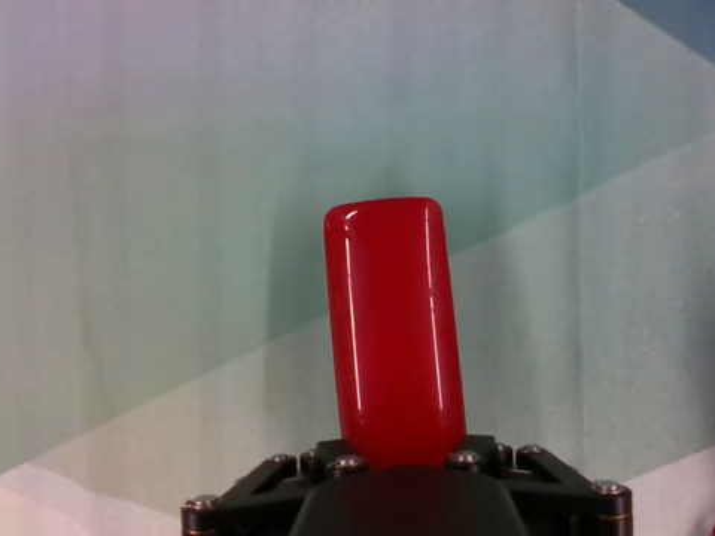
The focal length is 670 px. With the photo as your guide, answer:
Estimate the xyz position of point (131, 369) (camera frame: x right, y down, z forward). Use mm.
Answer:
(-97, 44, 300)

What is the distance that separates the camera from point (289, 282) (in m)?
0.29

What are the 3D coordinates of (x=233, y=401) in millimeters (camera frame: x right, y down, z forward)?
(-54, 58, 297)

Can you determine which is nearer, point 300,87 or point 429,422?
point 429,422

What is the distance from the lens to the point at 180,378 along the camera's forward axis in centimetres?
29.9

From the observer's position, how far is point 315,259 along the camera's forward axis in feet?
0.95

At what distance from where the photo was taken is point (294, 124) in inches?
11.34

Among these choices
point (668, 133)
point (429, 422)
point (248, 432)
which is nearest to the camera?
point (429, 422)

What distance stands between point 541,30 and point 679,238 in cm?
10.5

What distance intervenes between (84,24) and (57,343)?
0.444ft

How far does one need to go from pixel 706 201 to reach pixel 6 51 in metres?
0.30

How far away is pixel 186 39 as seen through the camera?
29.0 centimetres

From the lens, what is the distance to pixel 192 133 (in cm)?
29.2

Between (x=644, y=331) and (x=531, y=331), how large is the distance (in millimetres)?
48

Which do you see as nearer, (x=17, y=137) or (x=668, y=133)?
(x=668, y=133)

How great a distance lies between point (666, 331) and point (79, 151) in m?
0.26

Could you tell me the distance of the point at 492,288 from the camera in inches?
11.18

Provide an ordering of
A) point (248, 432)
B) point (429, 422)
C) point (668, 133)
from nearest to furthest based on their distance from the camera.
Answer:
point (429, 422) < point (668, 133) < point (248, 432)

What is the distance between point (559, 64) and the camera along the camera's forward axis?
27.6 centimetres

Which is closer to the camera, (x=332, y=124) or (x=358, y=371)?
(x=358, y=371)

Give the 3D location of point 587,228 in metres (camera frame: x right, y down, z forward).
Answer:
(0.097, -0.017, 0.278)

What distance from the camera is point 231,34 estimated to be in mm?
289

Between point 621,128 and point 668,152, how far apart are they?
0.071ft
